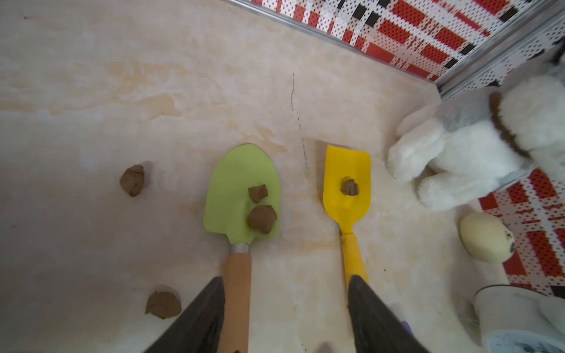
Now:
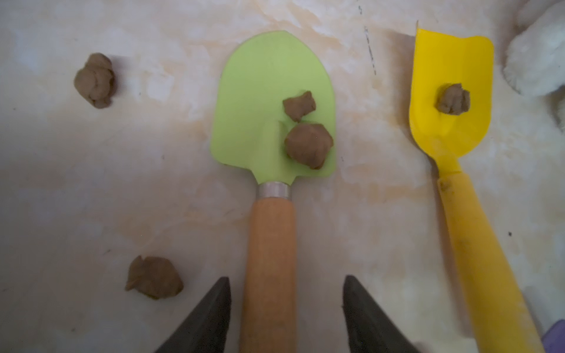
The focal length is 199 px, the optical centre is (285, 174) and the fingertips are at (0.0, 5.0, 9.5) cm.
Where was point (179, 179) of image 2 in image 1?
[180, 240]
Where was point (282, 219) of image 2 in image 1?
[244, 266]
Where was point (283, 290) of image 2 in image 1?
[243, 305]
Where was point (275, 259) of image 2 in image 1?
[239, 290]
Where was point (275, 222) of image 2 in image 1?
[240, 268]
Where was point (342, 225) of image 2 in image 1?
[281, 267]
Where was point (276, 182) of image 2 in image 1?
[241, 243]
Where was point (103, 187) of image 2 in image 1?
[132, 247]
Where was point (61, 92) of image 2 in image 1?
[109, 186]
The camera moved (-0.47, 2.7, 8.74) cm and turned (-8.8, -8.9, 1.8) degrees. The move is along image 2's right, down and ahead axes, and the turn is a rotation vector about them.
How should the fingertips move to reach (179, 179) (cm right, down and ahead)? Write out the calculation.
Match in image 1: (180, 240)
Lens distortion: small
Corrected for the turn = (180, 240) rotated by (8.8, 8.9, -1.8) degrees = (221, 207)
Parallax in x = 221 - 179 = 42 px
Pixels from centre = 221 - 285 = -64 px
Depth = (focal length * move right - pixels from centre * move ahead) / parallax = (199 * (-0.47) - (-64) * 8.74) / 42 = (-93.53 - (-559.36)) / 42 = 465.83 / 42 = 11.1 cm
Right of the camera = (x - centre x) * depth / focal length = (179 - 285) * 11.1 / 199 = -5.9 cm
Down from the camera = (y - centre y) * depth / focal length = (179 - 174) * 11.1 / 199 = 0.3 cm
Offset = (right, down, depth) - fingertips = (-5.9, 0.3, 11.1) - (0.0, 5.0, 9.5) = (-5.9, -4.7, 1.6) cm
Between the fingers? no
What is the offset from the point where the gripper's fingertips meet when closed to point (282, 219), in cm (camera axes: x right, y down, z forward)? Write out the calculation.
Match in image 1: (244, 266)
Lens distortion: small, but non-square pixels can throw off triangulation
Estimated depth: about 9.4 cm
Right of the camera = (x - centre x) * depth / focal length = (282 - 285) * 9.4 / 199 = -0.1 cm
Down from the camera = (y - centre y) * depth / focal length = (219 - 174) * 9.4 / 199 = 2.1 cm
Offset = (right, down, depth) - fingertips = (-0.1, 2.1, 9.4) - (0.0, 5.0, 9.5) = (-0.1, -2.9, -0.1) cm
Between the fingers? no
